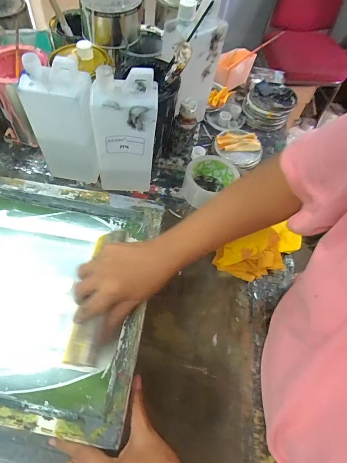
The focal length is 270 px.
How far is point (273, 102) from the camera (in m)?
0.609
